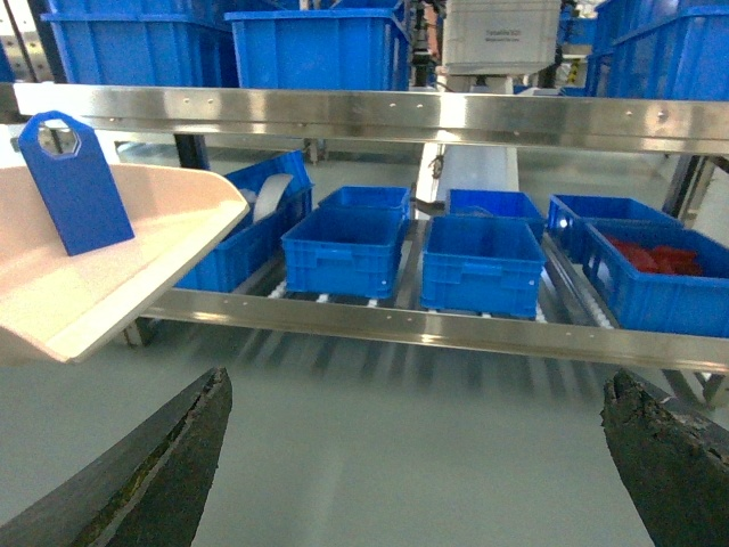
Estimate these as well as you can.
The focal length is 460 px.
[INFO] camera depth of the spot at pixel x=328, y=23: 94.4 cm
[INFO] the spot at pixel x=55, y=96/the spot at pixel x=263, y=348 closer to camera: the spot at pixel x=55, y=96
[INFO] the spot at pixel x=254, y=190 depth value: 169.4 cm
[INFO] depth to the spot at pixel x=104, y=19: 101.9 cm
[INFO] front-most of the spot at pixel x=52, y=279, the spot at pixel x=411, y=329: the spot at pixel x=52, y=279
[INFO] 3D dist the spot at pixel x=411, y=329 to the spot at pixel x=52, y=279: 99.4 cm
